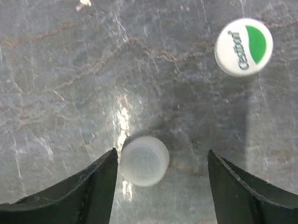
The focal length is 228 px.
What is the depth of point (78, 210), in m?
0.082
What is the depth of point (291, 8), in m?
0.133
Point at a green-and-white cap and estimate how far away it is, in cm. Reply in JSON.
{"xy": [244, 46], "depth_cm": 12.9}
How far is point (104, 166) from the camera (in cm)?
11.6
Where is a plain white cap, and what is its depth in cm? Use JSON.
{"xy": [145, 160], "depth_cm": 15.1}
